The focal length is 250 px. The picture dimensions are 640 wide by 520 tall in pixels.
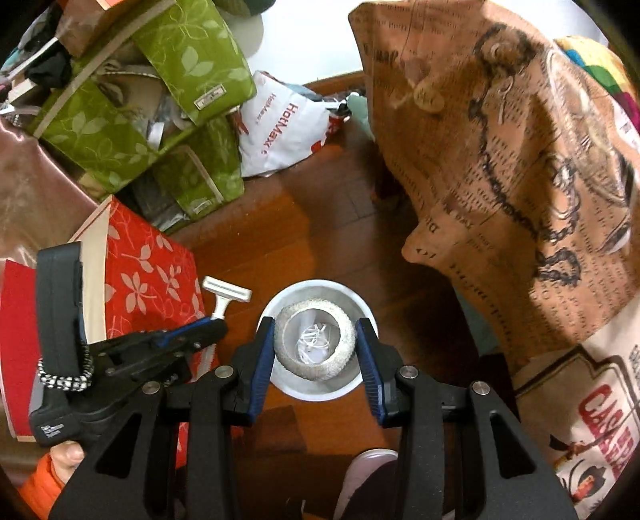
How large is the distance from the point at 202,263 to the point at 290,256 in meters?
0.27

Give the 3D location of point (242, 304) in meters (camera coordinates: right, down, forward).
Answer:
(-0.173, 0.098, 0.588)

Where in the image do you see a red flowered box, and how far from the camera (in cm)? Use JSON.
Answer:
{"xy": [147, 272], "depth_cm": 41.6}

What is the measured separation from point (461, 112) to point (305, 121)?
0.53 m

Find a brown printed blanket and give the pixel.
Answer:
(520, 159)

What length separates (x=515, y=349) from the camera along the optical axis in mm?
179

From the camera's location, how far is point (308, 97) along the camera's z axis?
71.6 cm

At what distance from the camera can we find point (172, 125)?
371mm

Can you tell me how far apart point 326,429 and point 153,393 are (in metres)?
0.51

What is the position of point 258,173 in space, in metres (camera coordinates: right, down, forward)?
(-0.164, -0.276, 0.702)

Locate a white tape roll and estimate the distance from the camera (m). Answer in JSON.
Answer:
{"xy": [314, 345], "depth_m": 0.115}

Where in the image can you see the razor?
[225,296]

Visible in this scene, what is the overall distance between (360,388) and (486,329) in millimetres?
292

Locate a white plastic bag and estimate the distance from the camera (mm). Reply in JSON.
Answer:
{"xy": [279, 128], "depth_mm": 604}

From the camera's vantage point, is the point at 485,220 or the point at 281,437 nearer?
the point at 485,220

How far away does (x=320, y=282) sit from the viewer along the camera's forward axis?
38.0cm

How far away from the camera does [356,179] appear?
2.142ft

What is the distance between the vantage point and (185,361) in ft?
0.41

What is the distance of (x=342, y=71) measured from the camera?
75.4 centimetres

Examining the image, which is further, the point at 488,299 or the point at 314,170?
the point at 314,170

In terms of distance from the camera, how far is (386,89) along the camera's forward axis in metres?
0.27
